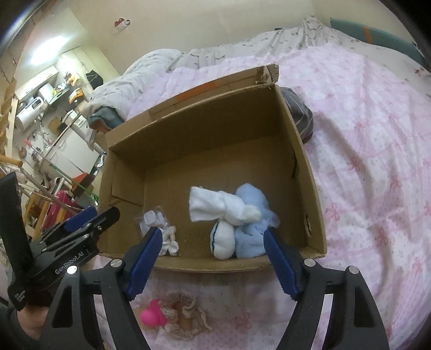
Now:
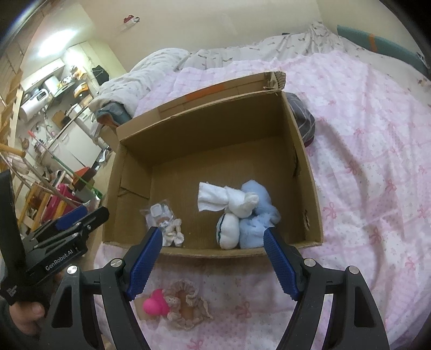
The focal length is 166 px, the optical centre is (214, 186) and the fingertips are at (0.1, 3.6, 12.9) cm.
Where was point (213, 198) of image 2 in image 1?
[207, 204]
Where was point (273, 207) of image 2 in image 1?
[271, 212]
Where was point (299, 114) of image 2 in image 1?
[295, 109]
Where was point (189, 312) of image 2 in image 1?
[187, 323]
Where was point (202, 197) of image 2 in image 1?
[195, 204]
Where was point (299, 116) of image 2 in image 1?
[296, 111]
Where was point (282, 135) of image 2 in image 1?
[279, 132]
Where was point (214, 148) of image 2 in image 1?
[208, 149]
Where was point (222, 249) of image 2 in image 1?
[218, 259]
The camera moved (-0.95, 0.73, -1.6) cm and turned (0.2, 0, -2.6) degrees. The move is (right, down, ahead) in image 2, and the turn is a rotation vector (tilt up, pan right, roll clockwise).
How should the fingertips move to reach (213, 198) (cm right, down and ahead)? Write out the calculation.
Match in image 1: (207, 204)
Lens distortion: small
Corrected for the turn = (207, 204) rotated by (-0.2, 0, 2.6) degrees = (206, 204)
Disparity in x = 206 − 213 = -7 px, too small to triangulate
Depth ≈ 19.4 cm
Right of the camera = (x − centre x) × depth ÷ focal length = (213 − 214) × 19.4 ÷ 166 = -0.1 cm
Down from the camera = (y − centre y) × depth ÷ focal length = (198 − 186) × 19.4 ÷ 166 = 1.4 cm
Offset = (right, down, depth) − fingertips = (-0.1, 1.4, 19.4) − (0.1, 3.6, 12.9) = (-0.2, -2.2, 6.5) cm
Between the fingers? no
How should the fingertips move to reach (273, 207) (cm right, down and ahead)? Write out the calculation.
Match in image 1: (271, 212)
Lens distortion: small
Corrected for the turn = (271, 212) rotated by (-0.2, 0, 2.6) degrees = (270, 215)
Disparity in y = 215 − 207 = 8 px, too small to triangulate
Depth ≈ 19.6 cm
Right of the camera ≈ 7.4 cm
Down from the camera ≈ 2.6 cm
Offset = (right, down, depth) − fingertips = (7.4, 2.6, 19.6) − (0.1, 3.6, 12.9) = (7.3, -1.0, 6.7) cm
Between the fingers? no
